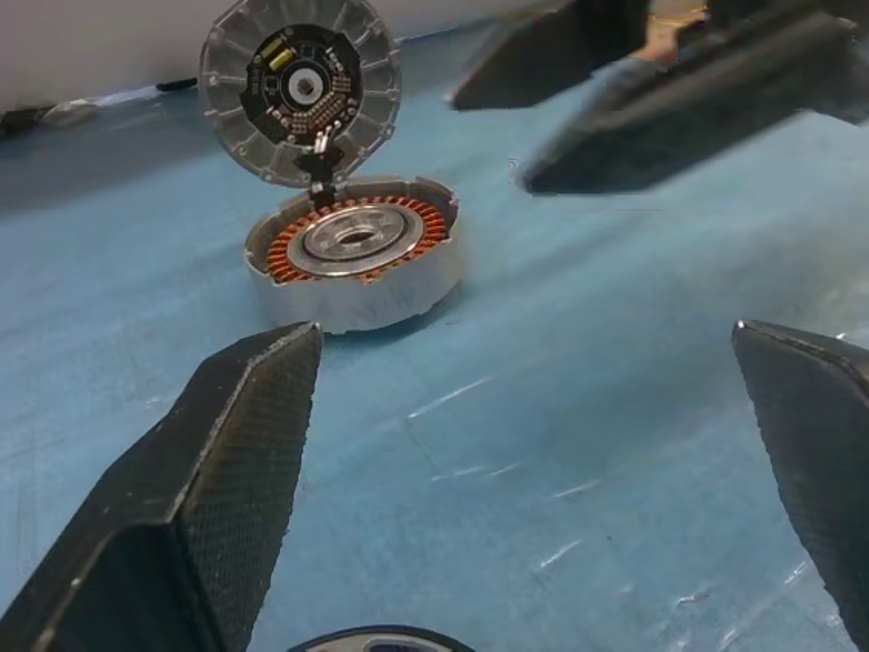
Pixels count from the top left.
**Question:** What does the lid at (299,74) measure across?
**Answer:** roughly 8.3cm

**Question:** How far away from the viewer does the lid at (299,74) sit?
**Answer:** roughly 24.9cm

